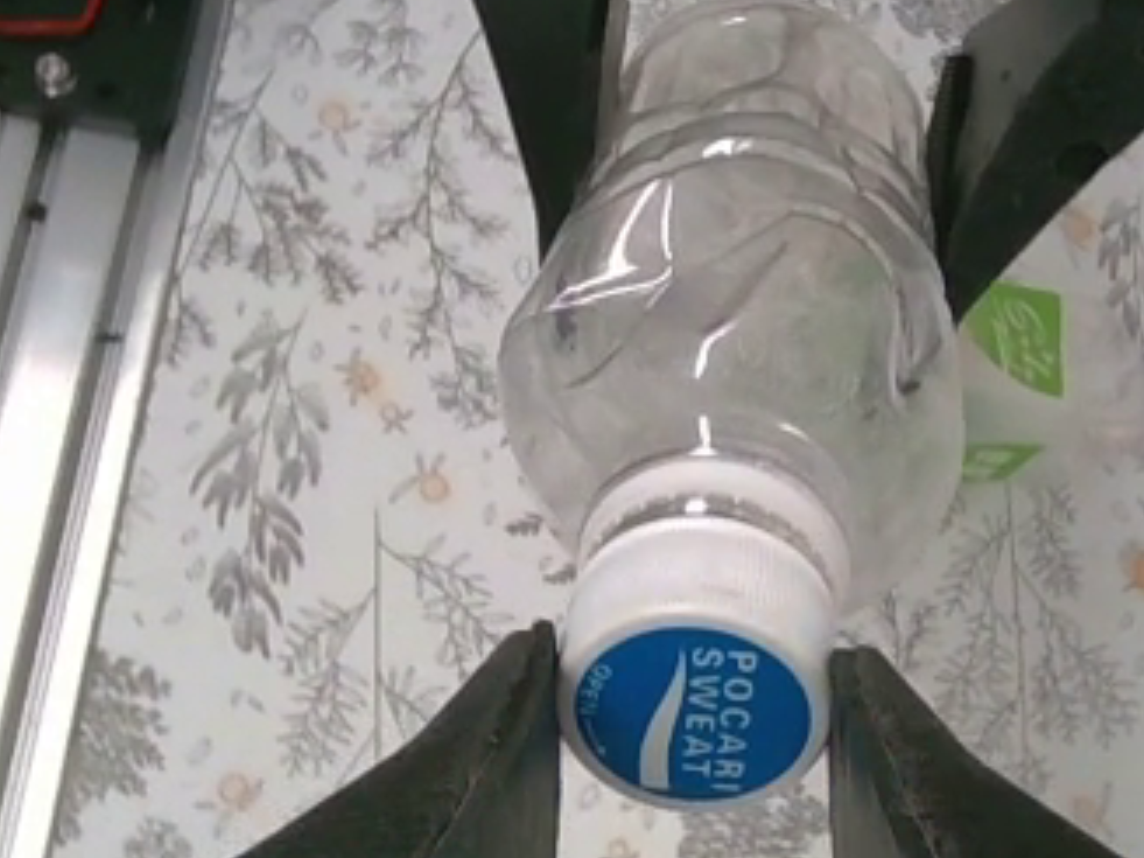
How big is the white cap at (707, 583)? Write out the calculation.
Actual span ≈ 3.8 cm
Opposite edges: (681, 803), (722, 458)
Span in pixels = √((722 − 681)² + (803 − 458)²) = 347 px
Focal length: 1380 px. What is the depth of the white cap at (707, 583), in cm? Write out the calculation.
Depth = focal length × actual span / span in pixels = 1380 × 3.8 / 347 = 15.1 cm
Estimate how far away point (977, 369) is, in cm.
42.4
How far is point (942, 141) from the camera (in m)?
0.246
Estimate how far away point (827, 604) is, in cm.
15.0
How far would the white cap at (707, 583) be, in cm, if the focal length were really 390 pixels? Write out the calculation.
Depth = focal length × actual span / span in pixels = 390 × 3.8 / 347 = 4.3 cm
